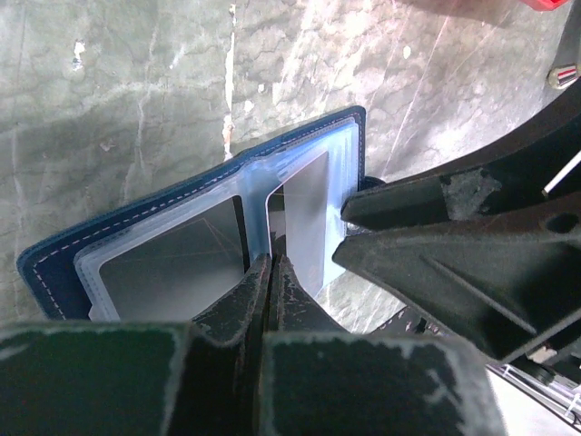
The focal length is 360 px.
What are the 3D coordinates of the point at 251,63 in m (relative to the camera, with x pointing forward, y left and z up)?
(0.130, 0.014, 0.058)

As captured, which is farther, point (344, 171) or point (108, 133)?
point (344, 171)

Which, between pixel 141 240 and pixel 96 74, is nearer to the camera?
pixel 96 74

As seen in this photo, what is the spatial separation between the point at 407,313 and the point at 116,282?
31.5cm

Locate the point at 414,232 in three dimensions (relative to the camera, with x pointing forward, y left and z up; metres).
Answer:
(0.144, -0.051, -0.005)

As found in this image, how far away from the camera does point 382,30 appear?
17.5cm

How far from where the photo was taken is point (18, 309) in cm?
10.6

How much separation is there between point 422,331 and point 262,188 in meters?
0.34

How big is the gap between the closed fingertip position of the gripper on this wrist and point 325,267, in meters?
0.06

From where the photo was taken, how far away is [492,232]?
0.421ft

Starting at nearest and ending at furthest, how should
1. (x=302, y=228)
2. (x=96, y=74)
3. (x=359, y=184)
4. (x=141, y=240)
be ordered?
(x=96, y=74)
(x=141, y=240)
(x=302, y=228)
(x=359, y=184)

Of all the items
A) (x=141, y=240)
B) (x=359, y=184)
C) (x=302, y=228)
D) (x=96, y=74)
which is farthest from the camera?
(x=359, y=184)

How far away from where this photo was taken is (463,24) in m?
0.23

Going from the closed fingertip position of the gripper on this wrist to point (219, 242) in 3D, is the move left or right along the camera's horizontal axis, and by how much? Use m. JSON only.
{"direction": "left", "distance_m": 0.029}

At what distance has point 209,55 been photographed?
11.8cm

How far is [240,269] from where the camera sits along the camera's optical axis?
15.3 centimetres

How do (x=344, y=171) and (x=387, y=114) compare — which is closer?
(x=344, y=171)

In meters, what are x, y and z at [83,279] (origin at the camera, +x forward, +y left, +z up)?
(0.110, 0.064, -0.018)

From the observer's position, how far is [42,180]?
98 mm

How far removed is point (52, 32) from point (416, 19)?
175 millimetres

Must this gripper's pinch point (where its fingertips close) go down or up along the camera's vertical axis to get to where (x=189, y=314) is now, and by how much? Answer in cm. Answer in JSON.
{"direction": "down", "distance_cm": 1.9}

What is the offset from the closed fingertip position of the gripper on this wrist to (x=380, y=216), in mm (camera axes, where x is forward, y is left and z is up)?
(23, -43, 21)

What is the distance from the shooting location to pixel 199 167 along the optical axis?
0.13 meters

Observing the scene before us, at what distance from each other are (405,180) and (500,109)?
237mm

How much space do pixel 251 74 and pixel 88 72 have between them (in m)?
0.06

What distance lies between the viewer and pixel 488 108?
0.32 meters
